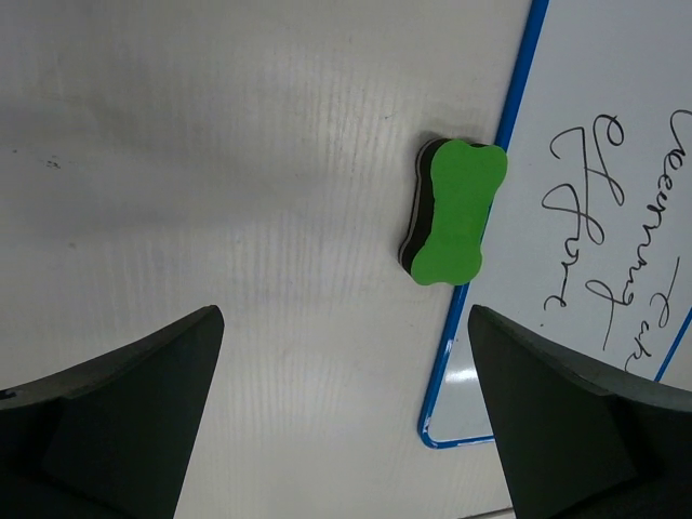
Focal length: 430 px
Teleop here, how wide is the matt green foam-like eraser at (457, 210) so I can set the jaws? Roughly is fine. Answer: Approximately 4 centimetres.
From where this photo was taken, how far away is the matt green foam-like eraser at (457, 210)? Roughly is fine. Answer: Approximately 20 centimetres.
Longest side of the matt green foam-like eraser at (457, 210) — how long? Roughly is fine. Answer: Approximately 7 centimetres.
